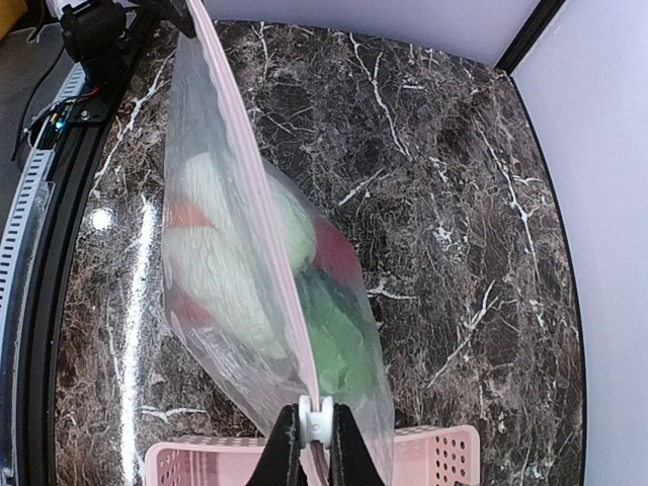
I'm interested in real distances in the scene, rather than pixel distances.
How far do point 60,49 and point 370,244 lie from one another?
0.65 m

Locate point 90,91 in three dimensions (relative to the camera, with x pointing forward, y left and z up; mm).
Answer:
(416, 340, 231)

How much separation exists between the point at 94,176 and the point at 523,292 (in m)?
0.60

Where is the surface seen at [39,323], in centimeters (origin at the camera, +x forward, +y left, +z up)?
(30.9, 32.0, -9.3)

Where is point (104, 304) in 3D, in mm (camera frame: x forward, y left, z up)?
(334, 233, -67)

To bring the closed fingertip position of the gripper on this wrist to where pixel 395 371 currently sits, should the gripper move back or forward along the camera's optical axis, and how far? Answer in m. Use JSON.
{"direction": "forward", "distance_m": 0.267}

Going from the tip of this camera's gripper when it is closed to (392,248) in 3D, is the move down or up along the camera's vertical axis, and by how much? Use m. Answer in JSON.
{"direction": "up", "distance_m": 0.046}

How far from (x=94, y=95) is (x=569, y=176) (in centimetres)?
78.6

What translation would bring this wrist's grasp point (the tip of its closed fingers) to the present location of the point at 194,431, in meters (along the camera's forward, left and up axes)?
(0.213, 0.123, -0.141)

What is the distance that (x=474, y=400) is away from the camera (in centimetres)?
36.0

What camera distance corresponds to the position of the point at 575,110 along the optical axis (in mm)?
461

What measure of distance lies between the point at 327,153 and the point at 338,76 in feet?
0.52

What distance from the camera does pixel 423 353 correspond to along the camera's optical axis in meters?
0.37

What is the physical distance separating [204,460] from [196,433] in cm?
2.9

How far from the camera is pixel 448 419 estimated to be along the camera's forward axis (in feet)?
1.14

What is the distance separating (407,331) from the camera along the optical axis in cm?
37.8

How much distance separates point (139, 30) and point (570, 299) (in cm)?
84.9

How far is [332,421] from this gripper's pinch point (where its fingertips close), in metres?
0.01

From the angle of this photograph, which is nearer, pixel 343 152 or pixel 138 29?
pixel 343 152

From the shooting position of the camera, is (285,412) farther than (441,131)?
No

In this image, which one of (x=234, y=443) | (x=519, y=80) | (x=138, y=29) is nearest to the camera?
(x=234, y=443)

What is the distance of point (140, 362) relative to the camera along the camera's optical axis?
0.32 metres

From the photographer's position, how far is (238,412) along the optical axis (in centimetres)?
32.1

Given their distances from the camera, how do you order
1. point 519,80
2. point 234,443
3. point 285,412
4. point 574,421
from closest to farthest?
point 285,412, point 234,443, point 574,421, point 519,80

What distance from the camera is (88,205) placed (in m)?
0.37

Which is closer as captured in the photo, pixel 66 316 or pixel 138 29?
pixel 66 316

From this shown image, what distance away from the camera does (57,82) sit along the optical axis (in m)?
0.42
